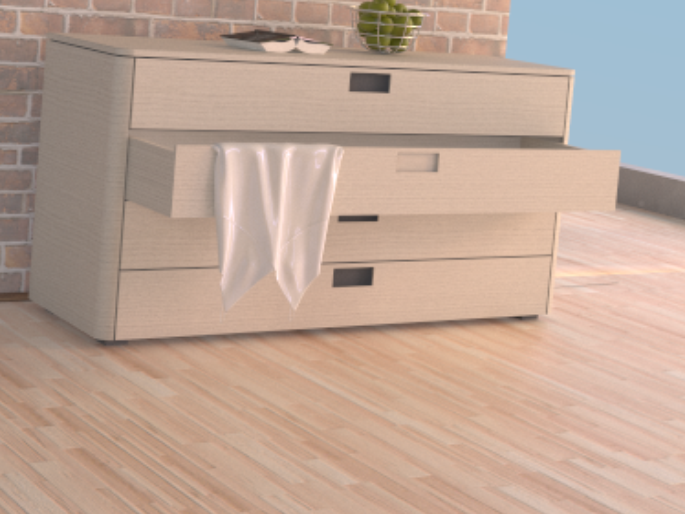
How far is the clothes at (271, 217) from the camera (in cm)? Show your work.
Edges: (291, 143), (292, 312)
Actual size: about 33.6 cm
Size in the image = sqrt((292 - 291)^2 + (312 - 143)^2) = 169 px
Focal length: about 1620 px
Distance = focal length * actual size / size in the image = 1620 * 33.6 / 169 = 322.1 cm
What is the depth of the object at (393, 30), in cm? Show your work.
Edges: (355, 23), (422, 23)
Actual size: about 15.8 cm
Size in the image = 422 - 355 = 67 px
Distance = focal length * actual size / size in the image = 1620 * 15.8 / 67 = 382.0 cm
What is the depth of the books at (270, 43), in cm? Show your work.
Edges: (223, 35), (328, 48)
Actual size: about 23.7 cm
Size in the image = sqrt((328 - 223)^2 + (48 - 35)^2) = 106 px
Distance = focal length * actual size / size in the image = 1620 * 23.7 / 106 = 362.2 cm
